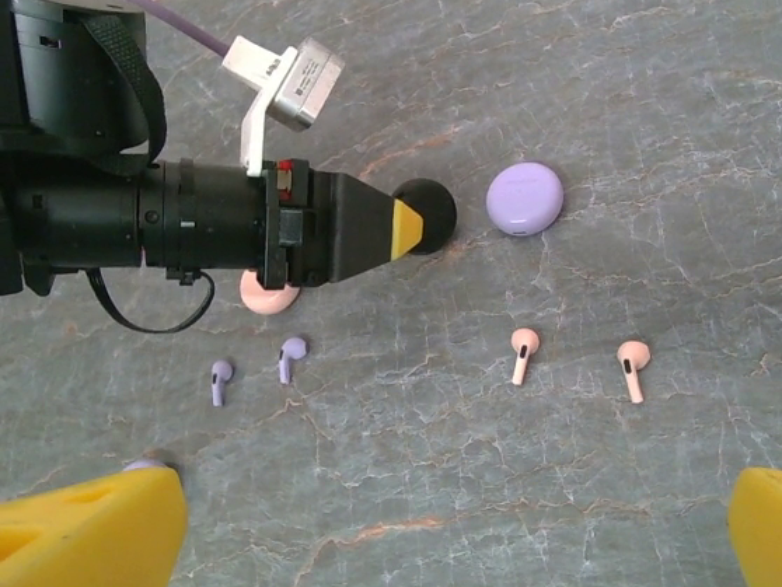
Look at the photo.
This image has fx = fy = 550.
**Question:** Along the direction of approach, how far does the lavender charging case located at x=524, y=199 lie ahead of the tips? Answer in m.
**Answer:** 0.262 m from the fingertips.

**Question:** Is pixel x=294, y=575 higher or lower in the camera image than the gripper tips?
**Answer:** Pixel x=294, y=575 is lower in the camera image.

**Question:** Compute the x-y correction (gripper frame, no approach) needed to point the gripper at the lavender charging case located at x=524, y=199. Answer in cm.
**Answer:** Move the gripper 4.4 cm to the right and 2.8 cm down.

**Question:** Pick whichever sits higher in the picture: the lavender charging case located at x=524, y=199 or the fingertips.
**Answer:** In the picture, the lavender charging case located at x=524, y=199 appears higher than the fingertips.

